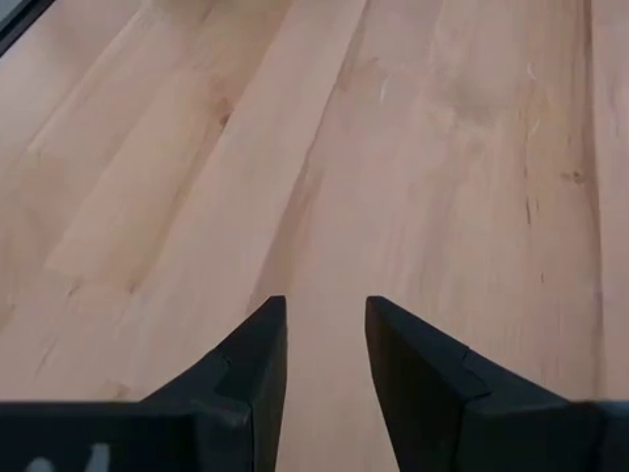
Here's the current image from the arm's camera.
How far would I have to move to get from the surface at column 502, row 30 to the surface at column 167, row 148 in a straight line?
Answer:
About 21.4 cm
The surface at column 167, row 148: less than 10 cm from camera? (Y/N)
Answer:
N
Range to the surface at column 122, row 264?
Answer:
About 17.9 cm
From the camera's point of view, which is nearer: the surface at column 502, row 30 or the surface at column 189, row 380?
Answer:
The surface at column 189, row 380
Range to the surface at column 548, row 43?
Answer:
About 26.2 cm
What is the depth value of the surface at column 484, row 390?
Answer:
About 6.3 cm
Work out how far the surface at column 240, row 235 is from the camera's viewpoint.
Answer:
About 18.8 cm
